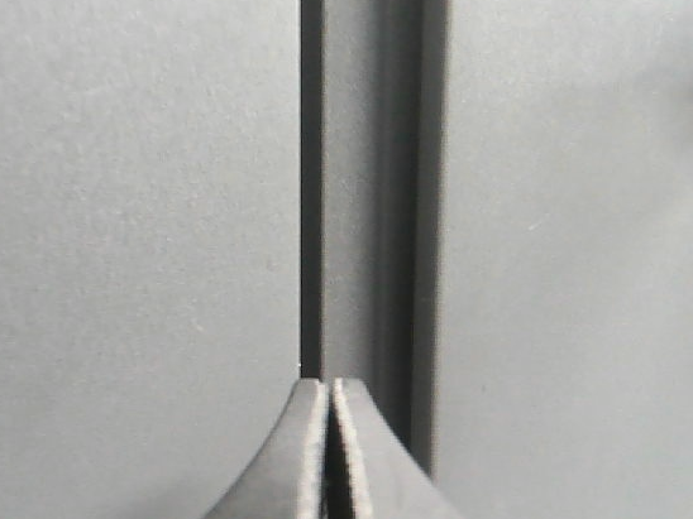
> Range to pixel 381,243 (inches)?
8.7 inches.
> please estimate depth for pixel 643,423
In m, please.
0.341 metres.
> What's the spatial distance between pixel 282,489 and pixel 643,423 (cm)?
31.7 centimetres.
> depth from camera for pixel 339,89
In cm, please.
19.7 centimetres.
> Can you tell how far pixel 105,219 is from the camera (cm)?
14.3 centimetres.
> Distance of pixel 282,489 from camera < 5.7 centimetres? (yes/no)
No.
